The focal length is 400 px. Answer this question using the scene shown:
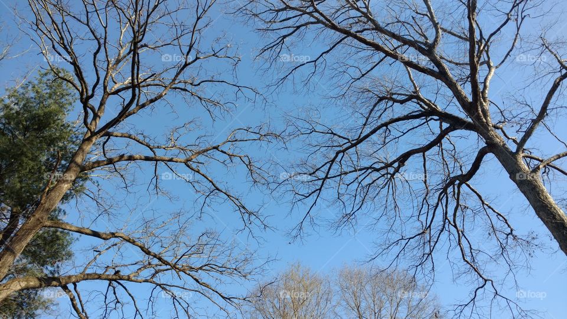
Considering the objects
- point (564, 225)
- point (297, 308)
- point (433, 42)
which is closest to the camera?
point (564, 225)

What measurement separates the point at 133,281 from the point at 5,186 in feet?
12.4

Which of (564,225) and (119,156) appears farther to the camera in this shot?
(119,156)

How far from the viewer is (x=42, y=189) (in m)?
7.82

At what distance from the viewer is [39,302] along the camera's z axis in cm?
752

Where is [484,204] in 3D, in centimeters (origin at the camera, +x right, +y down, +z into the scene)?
(369, 82, 730)

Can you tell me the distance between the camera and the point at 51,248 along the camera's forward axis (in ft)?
26.7

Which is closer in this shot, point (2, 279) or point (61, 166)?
point (2, 279)

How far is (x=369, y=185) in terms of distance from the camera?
7.43 m

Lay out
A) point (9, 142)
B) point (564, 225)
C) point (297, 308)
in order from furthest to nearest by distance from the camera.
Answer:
point (297, 308), point (9, 142), point (564, 225)

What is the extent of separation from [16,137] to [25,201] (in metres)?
1.65

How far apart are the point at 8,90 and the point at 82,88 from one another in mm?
4693

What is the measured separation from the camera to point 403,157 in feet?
22.8

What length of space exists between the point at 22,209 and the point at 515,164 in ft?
25.7

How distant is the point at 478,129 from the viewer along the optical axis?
588 centimetres

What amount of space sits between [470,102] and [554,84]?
1.05 metres

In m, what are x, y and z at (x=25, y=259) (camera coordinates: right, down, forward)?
(-4.93, 1.90, 7.62)

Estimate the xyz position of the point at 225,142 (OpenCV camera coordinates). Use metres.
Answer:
(-1.08, -0.32, 7.48)

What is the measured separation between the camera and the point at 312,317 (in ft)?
60.5

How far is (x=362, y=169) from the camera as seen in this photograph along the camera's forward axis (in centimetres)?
725

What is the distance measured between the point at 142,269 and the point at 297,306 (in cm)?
1349

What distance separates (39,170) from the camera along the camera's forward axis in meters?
8.20

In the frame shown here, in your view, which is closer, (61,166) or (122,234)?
(122,234)
